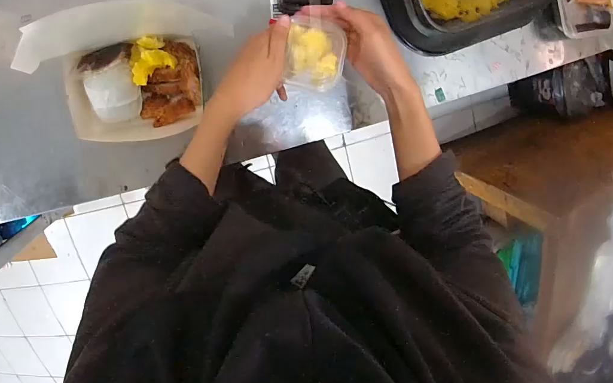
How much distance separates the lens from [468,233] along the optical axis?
15.56 inches

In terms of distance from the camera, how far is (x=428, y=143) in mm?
396

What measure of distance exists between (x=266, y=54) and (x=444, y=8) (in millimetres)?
291

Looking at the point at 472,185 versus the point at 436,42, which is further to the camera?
the point at 472,185

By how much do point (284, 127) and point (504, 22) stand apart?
38.3 centimetres

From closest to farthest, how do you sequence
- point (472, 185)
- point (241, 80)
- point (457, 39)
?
point (241, 80)
point (457, 39)
point (472, 185)

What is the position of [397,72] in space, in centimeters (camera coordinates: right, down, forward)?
(9.9, -12.3, 37.0)

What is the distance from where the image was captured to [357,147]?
1422mm

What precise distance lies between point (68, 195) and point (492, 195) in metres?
1.011

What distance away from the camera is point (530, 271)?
1242mm

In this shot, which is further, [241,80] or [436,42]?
[436,42]

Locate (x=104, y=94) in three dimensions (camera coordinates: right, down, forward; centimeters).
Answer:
(-25.5, -11.5, 40.2)

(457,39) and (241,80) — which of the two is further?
(457,39)

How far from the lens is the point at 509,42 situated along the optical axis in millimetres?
535

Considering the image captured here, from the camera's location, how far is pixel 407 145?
15.90 inches

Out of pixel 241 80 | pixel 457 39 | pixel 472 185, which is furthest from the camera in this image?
pixel 472 185

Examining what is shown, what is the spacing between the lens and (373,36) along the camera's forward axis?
0.357 metres

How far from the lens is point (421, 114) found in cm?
38.7

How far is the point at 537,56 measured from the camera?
0.547 metres

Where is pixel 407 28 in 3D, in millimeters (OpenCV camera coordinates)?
(153, -230, 485)

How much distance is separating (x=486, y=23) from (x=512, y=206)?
601 mm

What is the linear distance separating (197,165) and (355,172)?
3.717 ft

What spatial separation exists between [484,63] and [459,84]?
0.219 feet
